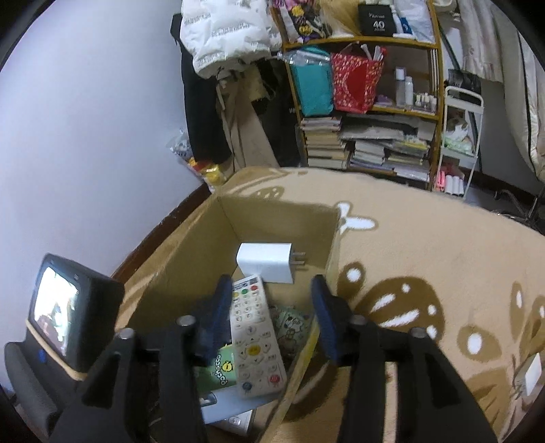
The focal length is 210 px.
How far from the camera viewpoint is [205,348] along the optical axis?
0.066 meters

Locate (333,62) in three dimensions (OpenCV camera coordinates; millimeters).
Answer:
(236, -635, 609)

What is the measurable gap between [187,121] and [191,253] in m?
0.901

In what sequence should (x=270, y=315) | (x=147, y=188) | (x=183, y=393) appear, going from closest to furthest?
(x=183, y=393) → (x=270, y=315) → (x=147, y=188)

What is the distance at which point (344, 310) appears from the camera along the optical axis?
0.082 meters

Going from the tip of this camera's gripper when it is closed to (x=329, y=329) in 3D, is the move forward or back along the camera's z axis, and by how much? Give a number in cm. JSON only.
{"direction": "back", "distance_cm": 5.4}

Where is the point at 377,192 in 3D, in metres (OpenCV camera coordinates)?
(0.192, -0.063, 0.349)

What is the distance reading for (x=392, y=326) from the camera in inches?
7.33

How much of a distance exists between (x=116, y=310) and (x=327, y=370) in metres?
0.198

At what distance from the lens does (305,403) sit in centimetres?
15.4

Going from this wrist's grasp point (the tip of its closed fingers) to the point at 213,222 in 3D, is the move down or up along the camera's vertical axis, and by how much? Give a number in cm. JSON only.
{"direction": "up", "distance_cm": 4.1}

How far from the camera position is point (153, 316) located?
16.7 cm

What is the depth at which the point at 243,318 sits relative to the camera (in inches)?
7.66

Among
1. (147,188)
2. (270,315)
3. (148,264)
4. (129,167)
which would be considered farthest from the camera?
(147,188)

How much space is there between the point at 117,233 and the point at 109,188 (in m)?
0.240

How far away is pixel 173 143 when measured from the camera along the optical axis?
37.21 inches

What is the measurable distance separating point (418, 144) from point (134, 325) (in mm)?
1099

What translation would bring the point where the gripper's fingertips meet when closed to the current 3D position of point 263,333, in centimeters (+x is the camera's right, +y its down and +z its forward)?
(-1.0, 6.0, 4.4)

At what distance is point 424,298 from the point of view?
0.637ft

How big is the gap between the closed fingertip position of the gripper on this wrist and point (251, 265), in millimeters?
112

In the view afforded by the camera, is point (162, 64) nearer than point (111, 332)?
No

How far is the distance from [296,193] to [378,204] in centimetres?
15.6

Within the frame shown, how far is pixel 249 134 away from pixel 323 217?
90.9cm

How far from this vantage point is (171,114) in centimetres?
90.8

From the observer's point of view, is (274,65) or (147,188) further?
(147,188)

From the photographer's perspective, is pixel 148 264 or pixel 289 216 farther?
pixel 148 264

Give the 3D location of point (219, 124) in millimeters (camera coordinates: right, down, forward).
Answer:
(-249, -479, 883)
